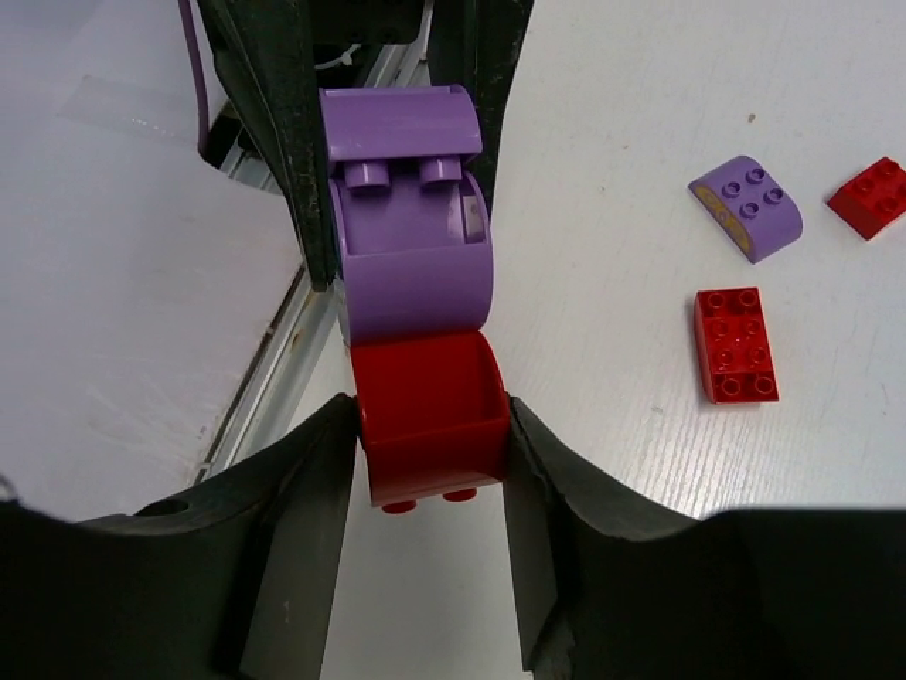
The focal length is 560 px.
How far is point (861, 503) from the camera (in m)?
0.278
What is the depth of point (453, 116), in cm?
11.7
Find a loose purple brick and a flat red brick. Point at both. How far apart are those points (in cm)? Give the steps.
Loose purple brick: at (746, 208), depth ≈ 31.3 cm
Flat red brick: at (736, 344), depth ≈ 29.4 cm
Offset in the image plane ≈ 7.9 cm
Depth offset = 31.3 - 29.4 = 1.9 cm
Straight-line distance = √(offset in the image plane² + depth offset²) = √(7.9² + 1.9²) = 8.1 cm
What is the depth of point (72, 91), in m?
0.464
